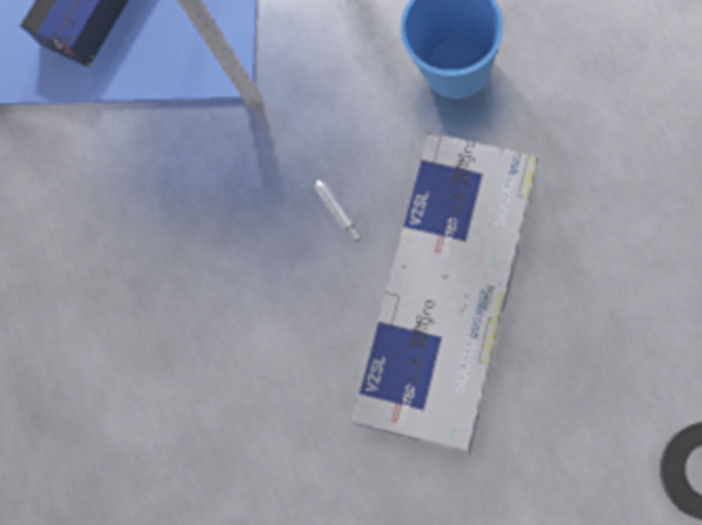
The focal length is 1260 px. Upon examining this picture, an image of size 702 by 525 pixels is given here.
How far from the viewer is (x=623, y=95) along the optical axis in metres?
0.854

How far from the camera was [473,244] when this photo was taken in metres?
0.782

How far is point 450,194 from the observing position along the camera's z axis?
0.790 meters

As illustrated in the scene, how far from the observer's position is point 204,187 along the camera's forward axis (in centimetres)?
88.0
